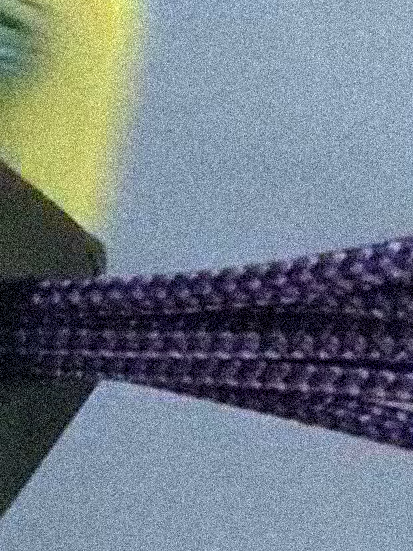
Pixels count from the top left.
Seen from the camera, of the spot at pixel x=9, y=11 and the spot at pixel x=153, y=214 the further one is the spot at pixel x=153, y=214.
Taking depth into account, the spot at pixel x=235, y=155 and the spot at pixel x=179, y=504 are 143 millimetres apart.
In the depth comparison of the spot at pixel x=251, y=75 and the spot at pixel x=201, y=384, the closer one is the spot at pixel x=201, y=384.
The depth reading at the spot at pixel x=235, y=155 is 346 millimetres.
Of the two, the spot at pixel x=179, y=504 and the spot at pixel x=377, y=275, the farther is the spot at pixel x=179, y=504.
